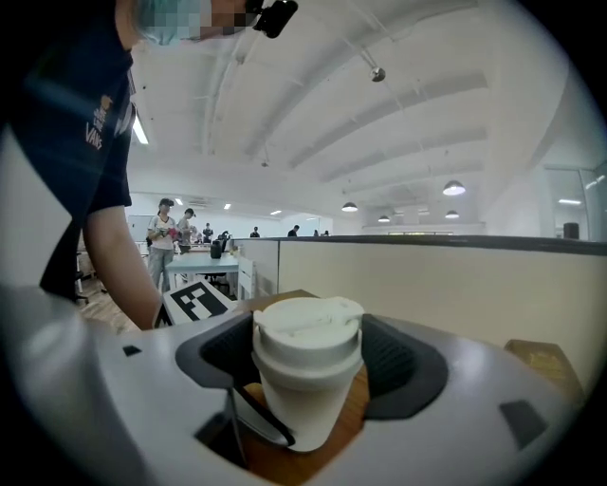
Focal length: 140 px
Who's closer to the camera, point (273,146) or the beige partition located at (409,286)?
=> The beige partition located at (409,286)
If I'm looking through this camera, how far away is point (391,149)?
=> 314.7 cm
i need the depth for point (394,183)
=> 415.8 cm
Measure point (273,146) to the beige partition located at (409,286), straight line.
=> 447.2 cm
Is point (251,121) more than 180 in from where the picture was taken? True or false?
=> False
